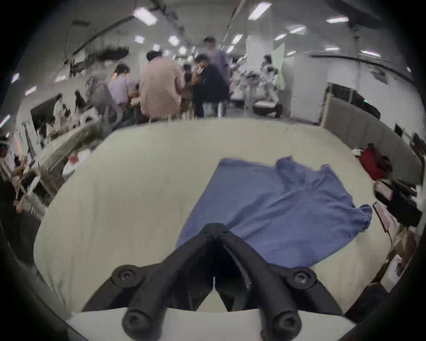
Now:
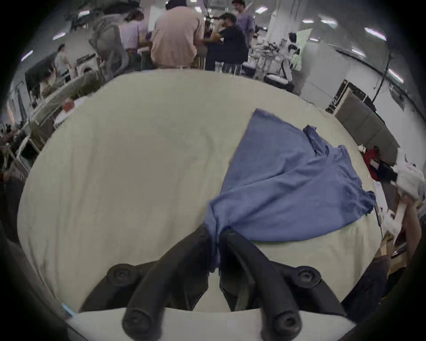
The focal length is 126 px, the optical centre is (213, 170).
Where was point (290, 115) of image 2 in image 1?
[267, 151]
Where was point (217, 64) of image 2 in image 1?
[204, 106]
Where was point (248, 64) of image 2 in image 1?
[236, 96]
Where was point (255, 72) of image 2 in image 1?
[244, 102]
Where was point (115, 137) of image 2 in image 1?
[109, 203]
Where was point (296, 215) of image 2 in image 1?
hidden
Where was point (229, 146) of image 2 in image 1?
[192, 207]
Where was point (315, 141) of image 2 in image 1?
[287, 175]
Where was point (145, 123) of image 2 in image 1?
[130, 190]
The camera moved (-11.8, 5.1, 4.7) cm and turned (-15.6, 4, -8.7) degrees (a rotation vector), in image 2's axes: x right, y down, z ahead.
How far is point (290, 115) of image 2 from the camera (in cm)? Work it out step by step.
Match in image 1: (267, 151)
Lens distortion: too large to triangulate
Depth by eye ≈ 45.5 cm
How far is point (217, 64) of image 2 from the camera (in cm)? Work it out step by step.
Match in image 1: (204, 106)
Lens distortion: too large to triangulate
Depth by eye ≈ 147.7 cm
